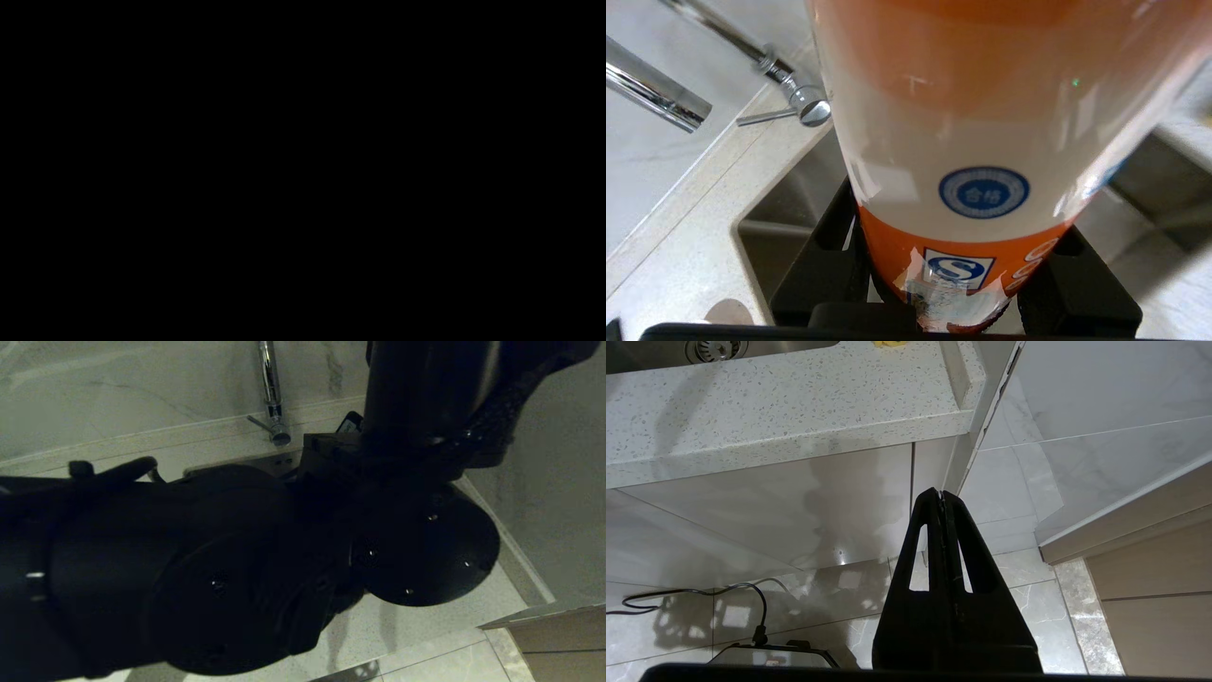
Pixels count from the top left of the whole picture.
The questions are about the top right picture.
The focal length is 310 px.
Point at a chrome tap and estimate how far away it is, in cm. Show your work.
Position in the image: (652, 99)
Opposite edges: (638, 104), (659, 71)
Size in the image = √((659 - 638)² + (104 - 71)²) = 39 px
Actual size ≈ 2.4 cm
Distance = focal length × actual size / size in the image = 310 × 2.4 / 39 = 19.1 cm
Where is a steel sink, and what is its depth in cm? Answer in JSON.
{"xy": [796, 194], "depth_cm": 53.3}
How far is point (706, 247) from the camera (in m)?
0.501
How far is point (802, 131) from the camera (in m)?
0.497
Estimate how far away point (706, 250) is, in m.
0.499
